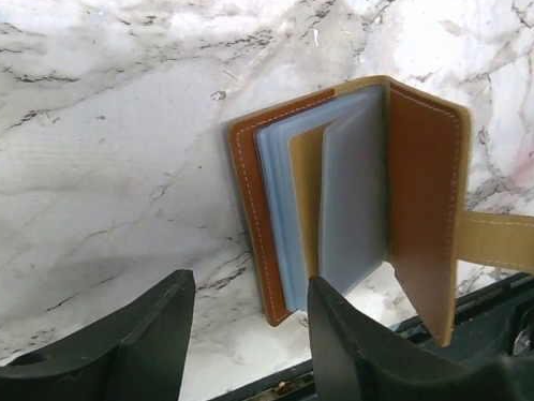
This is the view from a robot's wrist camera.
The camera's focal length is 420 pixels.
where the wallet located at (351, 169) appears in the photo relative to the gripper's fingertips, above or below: above
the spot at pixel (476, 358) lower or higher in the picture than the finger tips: lower
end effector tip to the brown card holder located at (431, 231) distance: 8.1 centimetres
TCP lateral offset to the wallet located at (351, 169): right 4.3 centimetres
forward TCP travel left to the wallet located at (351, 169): 5.4 centimetres
